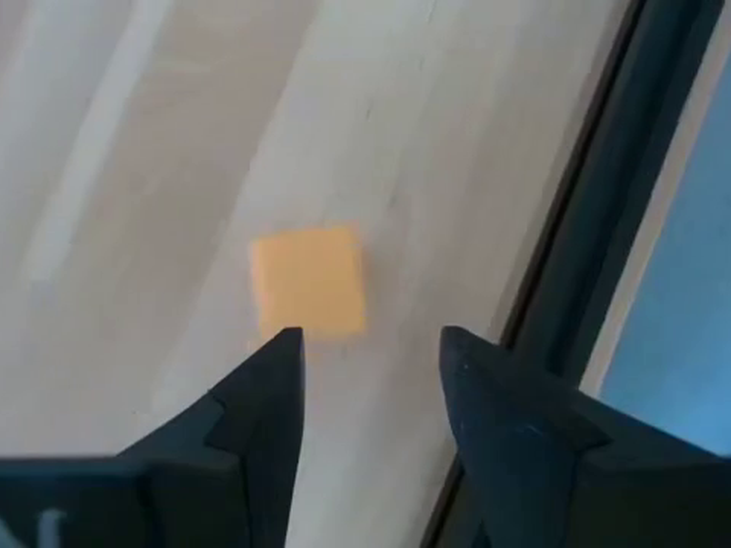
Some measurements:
the spot at (422, 54) → the spot at (378, 52) length (millimetres): 15
depth to the spot at (220, 183) (millimetres): 163
distance camera to the spot at (378, 52) (millimetres): 171
